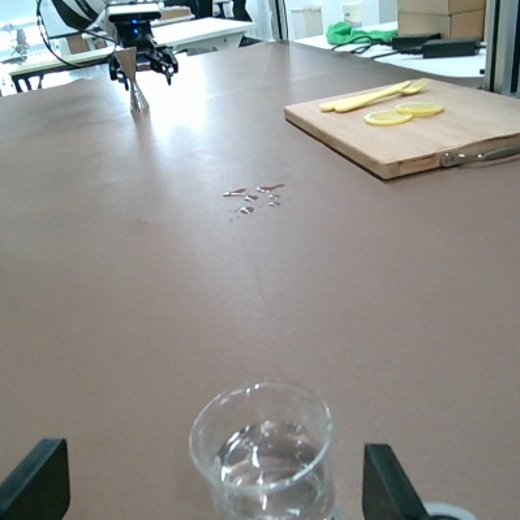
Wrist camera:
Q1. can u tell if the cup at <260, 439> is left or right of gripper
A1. right

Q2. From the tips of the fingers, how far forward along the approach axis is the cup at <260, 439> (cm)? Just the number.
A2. 4.4

